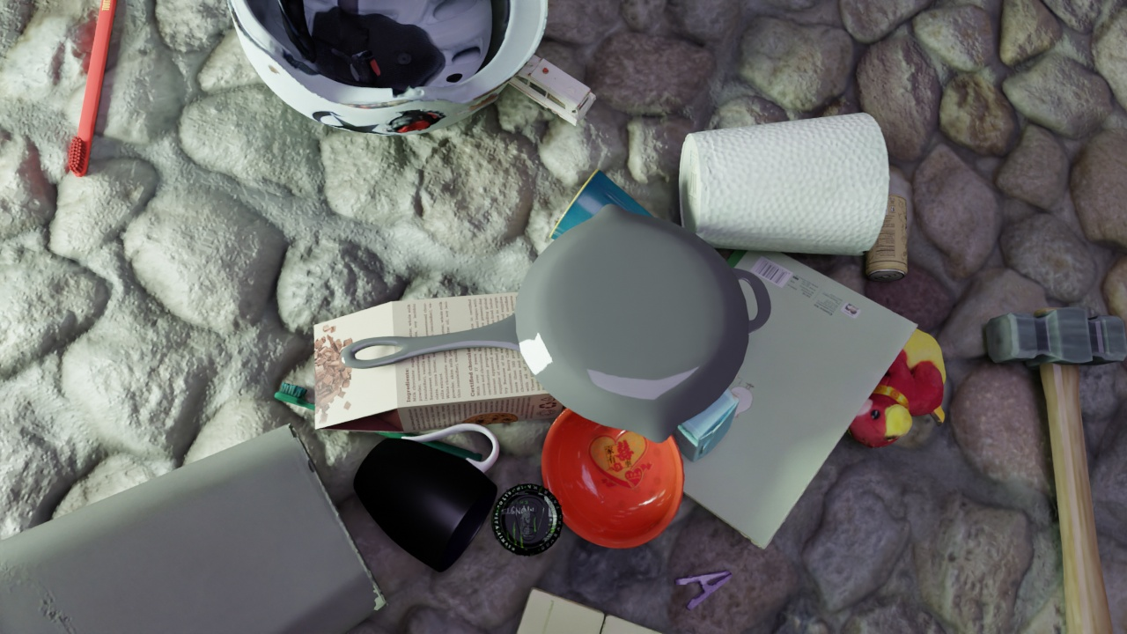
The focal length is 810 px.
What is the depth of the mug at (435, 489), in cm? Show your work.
Endpoints: (444, 429), (443, 572)
Actual size ~ 12.0 cm
Size in pixels = sqrt((444 - 443)**2 + (572 - 429)**2) = 143 px
Distance from the camera = focal length * actual size / size in pixels = 810 * 12.0 / 143 = 68.0 cm
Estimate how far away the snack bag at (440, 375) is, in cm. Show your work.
Endpoints: (315, 425), (562, 405)
Actual size ~ 21.3 cm
Size in pixels = sqrt((562 - 315)**2 + (425 - 405)**2) = 248 px
Distance from the camera = focal length * actual size / size in pixels = 810 * 21.3 / 248 = 69.6 cm
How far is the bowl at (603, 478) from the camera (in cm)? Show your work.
Endpoints: (542, 478), (683, 478)
Actual size ~ 12.2 cm
Size in pixels = 683 - 542 = 141 px
Distance from the camera = focal length * actual size / size in pixels = 810 * 12.2 / 141 = 70.1 cm
